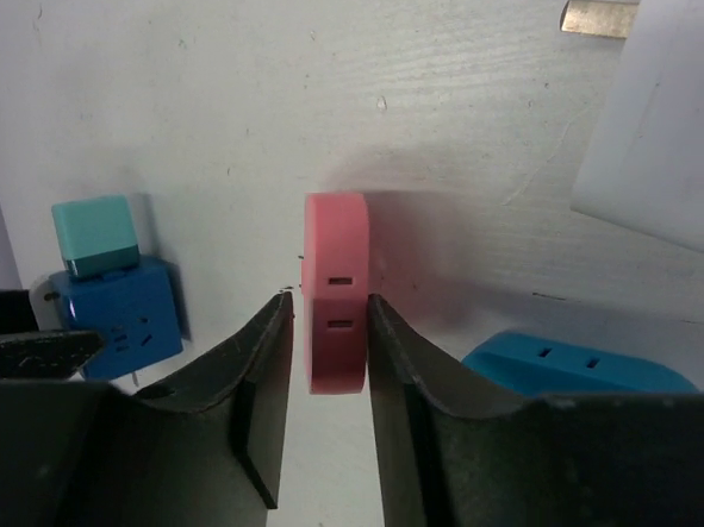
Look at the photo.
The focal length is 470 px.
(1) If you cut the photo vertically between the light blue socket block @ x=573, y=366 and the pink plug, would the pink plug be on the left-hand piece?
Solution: yes
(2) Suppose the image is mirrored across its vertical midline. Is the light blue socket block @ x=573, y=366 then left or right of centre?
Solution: left
